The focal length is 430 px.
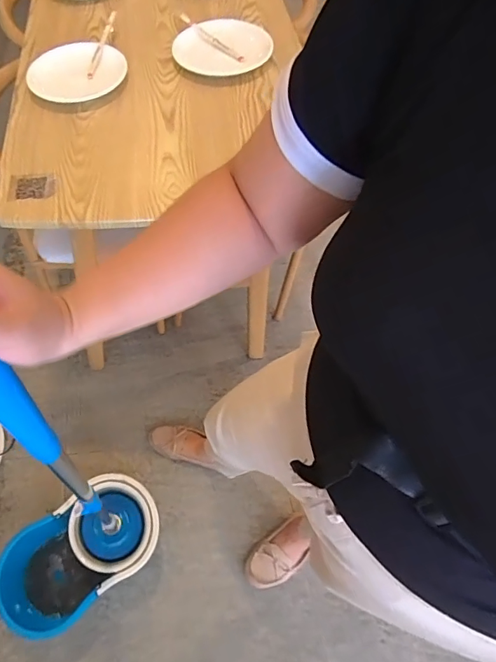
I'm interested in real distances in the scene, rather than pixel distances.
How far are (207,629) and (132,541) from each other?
0.933 ft

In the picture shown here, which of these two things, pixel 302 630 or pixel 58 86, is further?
pixel 302 630

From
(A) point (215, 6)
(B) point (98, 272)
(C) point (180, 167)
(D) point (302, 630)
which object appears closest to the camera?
(B) point (98, 272)

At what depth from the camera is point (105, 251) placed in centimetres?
93.4

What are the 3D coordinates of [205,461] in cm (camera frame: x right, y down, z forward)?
(-14.0, 32.2, 109.9)

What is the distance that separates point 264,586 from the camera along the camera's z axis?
103.5 centimetres

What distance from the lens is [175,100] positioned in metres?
0.759

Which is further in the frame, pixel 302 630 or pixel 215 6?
pixel 302 630

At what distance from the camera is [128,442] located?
45.63 inches

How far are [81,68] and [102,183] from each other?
288mm

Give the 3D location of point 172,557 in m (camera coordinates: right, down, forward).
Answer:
(-0.216, 0.545, 1.040)

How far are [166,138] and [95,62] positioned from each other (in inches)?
9.32

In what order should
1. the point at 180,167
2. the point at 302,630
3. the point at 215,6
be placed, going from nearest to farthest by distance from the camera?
the point at 180,167, the point at 215,6, the point at 302,630

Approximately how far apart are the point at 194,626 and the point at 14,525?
1.649ft

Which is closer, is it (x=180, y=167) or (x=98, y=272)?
(x=98, y=272)

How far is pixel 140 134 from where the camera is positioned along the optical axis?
0.741 m

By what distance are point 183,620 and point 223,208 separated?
102.0cm

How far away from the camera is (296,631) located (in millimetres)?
1033

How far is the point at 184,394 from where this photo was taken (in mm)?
1245

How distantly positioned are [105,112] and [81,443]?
830 millimetres

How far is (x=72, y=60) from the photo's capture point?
0.752 metres

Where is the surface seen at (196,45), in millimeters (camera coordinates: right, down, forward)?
(-122, -570, 821)

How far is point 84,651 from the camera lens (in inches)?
36.21
